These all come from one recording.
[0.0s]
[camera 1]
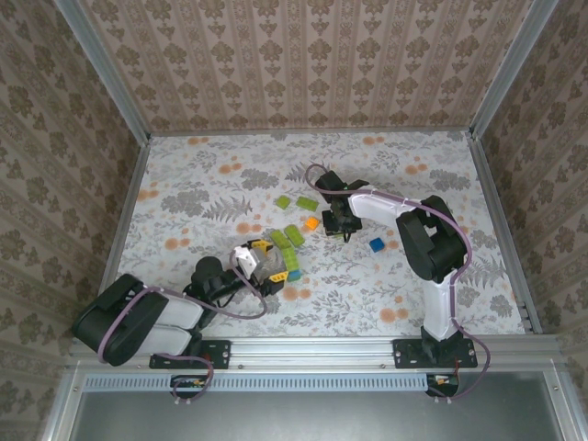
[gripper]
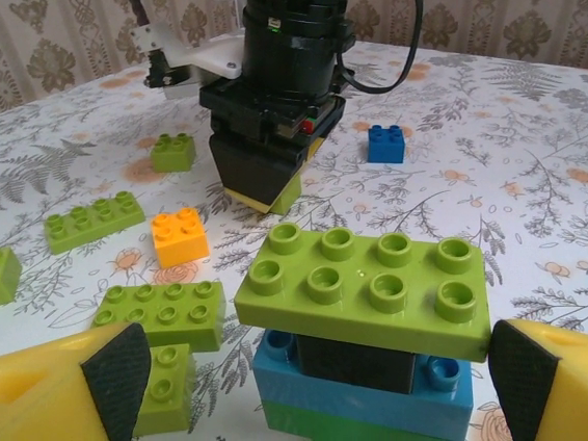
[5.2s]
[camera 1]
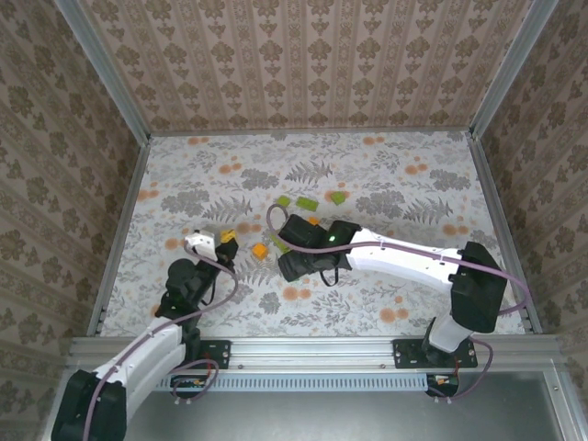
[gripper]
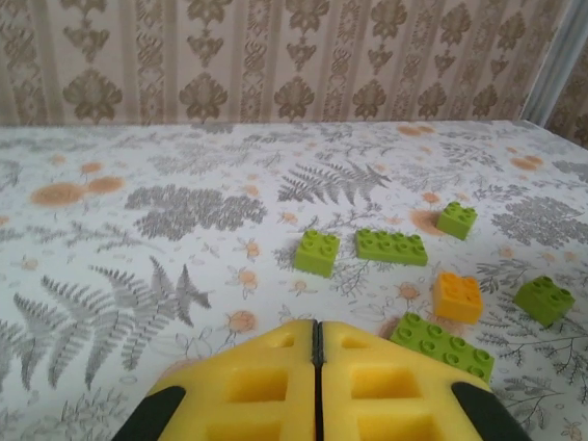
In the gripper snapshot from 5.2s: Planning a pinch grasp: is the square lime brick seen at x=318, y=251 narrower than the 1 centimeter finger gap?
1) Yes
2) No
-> 2
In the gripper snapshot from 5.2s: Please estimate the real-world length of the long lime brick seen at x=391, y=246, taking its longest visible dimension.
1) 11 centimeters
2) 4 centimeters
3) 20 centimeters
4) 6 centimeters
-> 4
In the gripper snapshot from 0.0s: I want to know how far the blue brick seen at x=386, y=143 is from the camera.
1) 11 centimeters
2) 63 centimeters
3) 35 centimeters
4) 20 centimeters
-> 3
